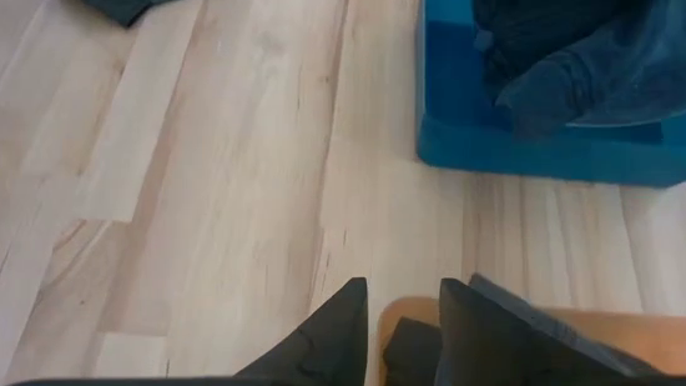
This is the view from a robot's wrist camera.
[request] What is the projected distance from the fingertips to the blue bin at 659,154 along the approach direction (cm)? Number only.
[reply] 19.8
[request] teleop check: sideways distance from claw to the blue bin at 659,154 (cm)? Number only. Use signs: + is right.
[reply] 20.2
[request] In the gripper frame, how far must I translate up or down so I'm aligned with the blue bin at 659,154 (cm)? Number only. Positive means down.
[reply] -0.2
